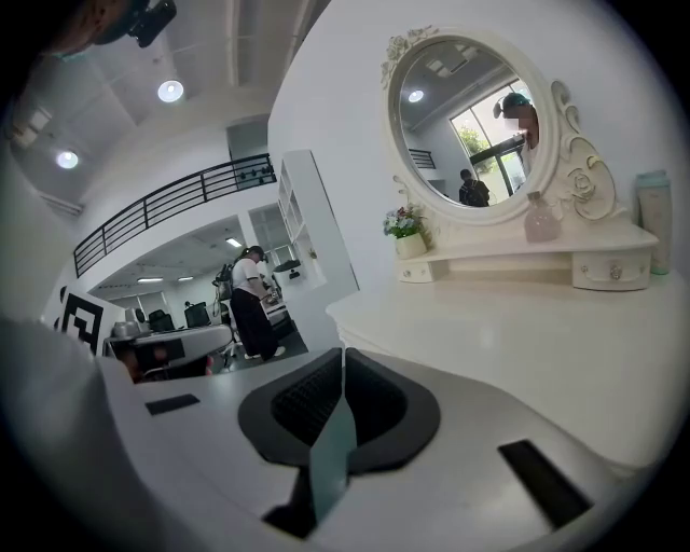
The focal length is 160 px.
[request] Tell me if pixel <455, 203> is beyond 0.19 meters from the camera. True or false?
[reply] true
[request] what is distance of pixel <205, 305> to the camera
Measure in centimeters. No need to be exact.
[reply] 230
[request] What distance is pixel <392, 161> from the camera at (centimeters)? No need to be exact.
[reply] 55
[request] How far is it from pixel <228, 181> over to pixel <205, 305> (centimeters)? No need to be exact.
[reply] 262
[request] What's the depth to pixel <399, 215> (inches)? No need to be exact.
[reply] 21
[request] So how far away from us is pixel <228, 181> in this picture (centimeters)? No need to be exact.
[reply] 283
